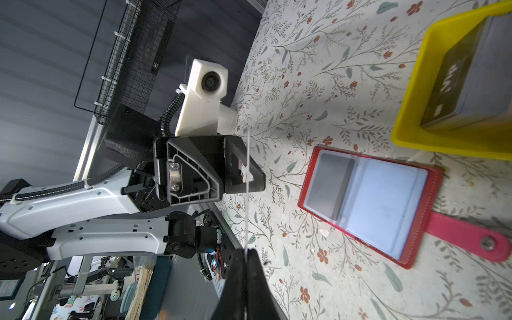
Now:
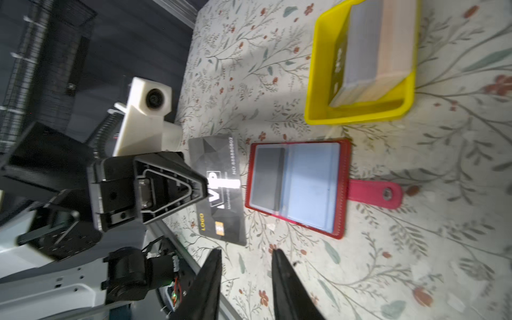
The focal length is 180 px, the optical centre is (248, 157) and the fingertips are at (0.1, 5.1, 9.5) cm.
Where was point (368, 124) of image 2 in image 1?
[472, 158]
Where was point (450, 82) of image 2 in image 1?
out of view
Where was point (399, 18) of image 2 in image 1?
out of view
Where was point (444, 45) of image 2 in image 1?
out of view
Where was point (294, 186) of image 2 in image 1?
[360, 200]
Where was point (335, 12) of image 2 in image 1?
[460, 19]
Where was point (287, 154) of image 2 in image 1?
[357, 166]
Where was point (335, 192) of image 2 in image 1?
[410, 220]
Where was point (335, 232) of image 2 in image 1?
[403, 261]
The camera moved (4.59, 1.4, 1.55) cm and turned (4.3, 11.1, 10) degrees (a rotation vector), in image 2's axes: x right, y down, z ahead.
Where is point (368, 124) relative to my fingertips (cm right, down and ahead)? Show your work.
Same point in image 1: (472, 158)
Lens distortion: small
Without the rotation = (472, 158) rotated by (-4.3, -11.1, -10) degrees = (398, 141)
Parallax in x = 398 - 368 = 30 px
Pixels from centre = 398 - 248 = 150 px
Depth = (focal length * move right - pixels from centre * move ahead) / parallax = (180 * 4.59 - 150 * 1.55) / 30 = (826.2 - 232.5) / 30 = 593.7 / 30 = 19.8 cm
Right of the camera: about 13.2 cm
Down from the camera: about -3.4 cm
From the fingertips = (right, down, depth) - fingertips = (13.2, -3.4, 19.8) - (0.1, 5.1, 9.5) = (13.1, -8.5, 10.3) cm
Between the fingers? no
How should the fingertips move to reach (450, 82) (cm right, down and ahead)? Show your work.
Same point in image 1: out of view, so can't triangulate
Depth by eye: about 15.5 cm
Right of the camera: about 17.5 cm
Down from the camera: about -6.0 cm
From the fingertips = (right, down, depth) - fingertips = (17.5, -6.0, 15.5) - (0.1, 5.1, 9.5) = (17.4, -11.1, 6.0) cm
Between the fingers? no
